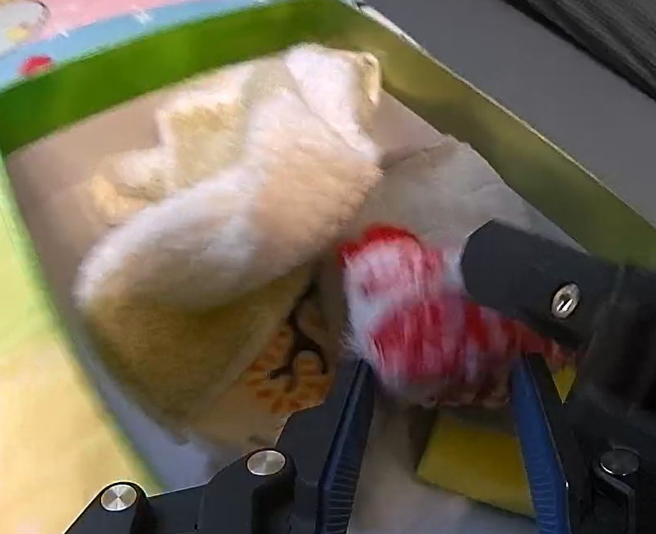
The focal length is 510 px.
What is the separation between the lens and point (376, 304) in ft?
0.40

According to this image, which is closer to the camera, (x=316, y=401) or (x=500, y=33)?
(x=316, y=401)

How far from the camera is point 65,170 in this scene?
0.740 ft

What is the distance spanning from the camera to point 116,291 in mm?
137

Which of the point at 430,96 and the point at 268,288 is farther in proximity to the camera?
the point at 430,96

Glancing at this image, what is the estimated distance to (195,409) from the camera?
0.15 meters

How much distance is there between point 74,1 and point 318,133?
1.152ft

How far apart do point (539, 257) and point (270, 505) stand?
65 mm

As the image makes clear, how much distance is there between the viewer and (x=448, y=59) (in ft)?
1.30

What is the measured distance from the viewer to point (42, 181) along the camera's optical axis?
0.720 feet

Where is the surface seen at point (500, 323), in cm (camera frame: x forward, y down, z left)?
(11.8, 1.4, -4.2)

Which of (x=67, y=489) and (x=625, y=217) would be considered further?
(x=625, y=217)

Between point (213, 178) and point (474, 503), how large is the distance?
0.15 metres

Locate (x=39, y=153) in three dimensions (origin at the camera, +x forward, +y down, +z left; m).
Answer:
(0.208, -0.049, 0.139)

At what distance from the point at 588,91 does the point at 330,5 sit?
0.982 feet

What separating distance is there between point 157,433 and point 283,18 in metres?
0.21

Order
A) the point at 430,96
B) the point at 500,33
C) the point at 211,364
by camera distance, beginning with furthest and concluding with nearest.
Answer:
the point at 500,33, the point at 430,96, the point at 211,364

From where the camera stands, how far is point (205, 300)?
0.14 metres

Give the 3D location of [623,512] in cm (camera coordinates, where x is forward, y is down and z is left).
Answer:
(6.2, 3.9, -4.3)

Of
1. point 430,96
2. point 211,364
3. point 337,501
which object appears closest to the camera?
point 337,501

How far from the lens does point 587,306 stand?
74mm

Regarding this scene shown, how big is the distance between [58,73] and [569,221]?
0.787 feet

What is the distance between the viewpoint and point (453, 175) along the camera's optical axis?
213 mm
